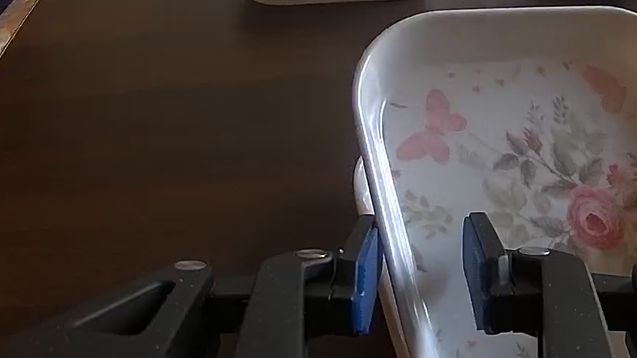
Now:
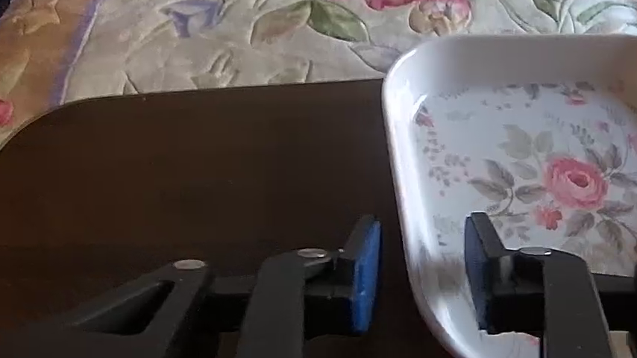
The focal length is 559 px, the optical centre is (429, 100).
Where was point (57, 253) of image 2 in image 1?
out of view
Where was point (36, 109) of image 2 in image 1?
hidden
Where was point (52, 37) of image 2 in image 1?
hidden
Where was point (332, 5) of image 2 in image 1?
out of view
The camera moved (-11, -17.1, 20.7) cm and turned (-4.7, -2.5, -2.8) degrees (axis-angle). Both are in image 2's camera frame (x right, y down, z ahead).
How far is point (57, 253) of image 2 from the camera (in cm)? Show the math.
In image 1: out of view, so can't triangulate
Depth ≈ 15.2 cm
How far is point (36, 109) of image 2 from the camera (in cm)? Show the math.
In image 1: hidden, so can't triangulate
Depth ≈ 51.1 cm
